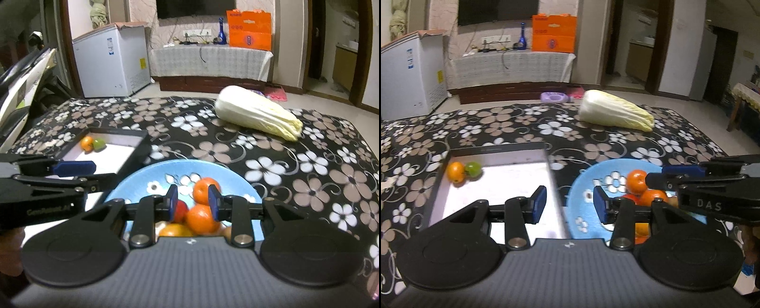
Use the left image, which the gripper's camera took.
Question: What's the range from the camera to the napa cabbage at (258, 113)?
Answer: 349 mm

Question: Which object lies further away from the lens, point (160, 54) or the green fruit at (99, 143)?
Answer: point (160, 54)

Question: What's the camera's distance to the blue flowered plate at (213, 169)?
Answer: 255 mm

